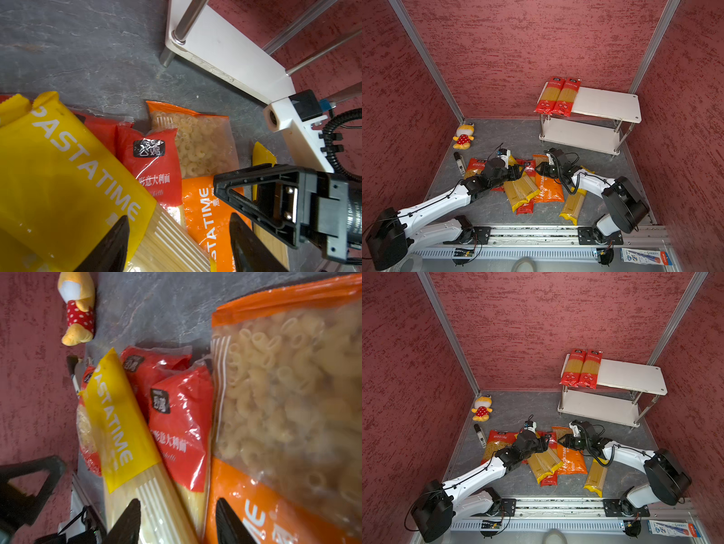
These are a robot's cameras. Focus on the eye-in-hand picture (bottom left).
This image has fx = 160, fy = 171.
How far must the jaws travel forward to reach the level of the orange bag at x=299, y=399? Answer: 0.030m
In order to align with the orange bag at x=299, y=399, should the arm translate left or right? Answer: right
